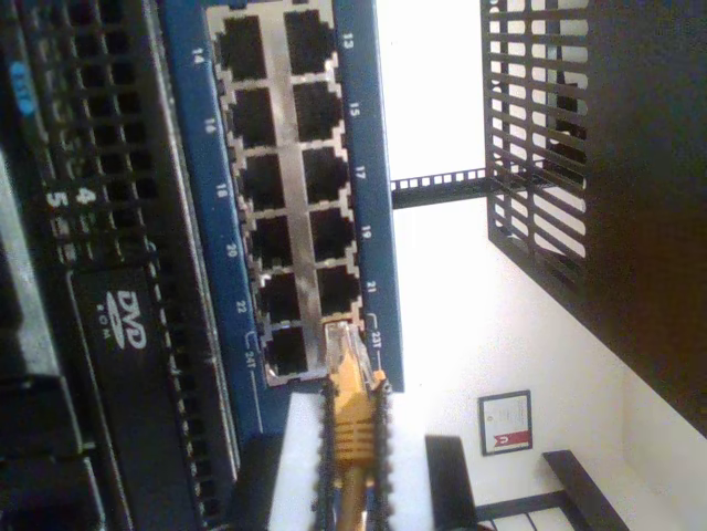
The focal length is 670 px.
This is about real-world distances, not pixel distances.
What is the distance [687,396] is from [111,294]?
27.8 cm

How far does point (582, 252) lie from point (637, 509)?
266.5cm

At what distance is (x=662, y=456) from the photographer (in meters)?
2.60

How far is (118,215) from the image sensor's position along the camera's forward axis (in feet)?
0.45

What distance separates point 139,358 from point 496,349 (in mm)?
2527

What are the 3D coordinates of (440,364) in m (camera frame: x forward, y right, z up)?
(2.590, 0.303, -0.390)

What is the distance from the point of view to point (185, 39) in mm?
136

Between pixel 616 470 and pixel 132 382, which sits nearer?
pixel 132 382

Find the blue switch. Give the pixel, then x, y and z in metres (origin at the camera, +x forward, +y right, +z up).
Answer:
[366,166], at (0.150, 0.001, 0.022)

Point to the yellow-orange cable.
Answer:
(351, 416)

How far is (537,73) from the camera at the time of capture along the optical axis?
45.6cm

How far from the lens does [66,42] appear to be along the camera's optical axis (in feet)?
0.41

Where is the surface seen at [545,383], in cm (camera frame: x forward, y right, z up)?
(265.7, 72.2, -47.3)

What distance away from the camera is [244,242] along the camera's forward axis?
152 mm

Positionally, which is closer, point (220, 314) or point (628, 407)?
point (220, 314)

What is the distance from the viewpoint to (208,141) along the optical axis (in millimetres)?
143

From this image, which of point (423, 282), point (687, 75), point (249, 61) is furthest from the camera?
point (423, 282)

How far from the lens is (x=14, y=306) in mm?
134

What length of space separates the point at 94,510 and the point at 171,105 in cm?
9.2
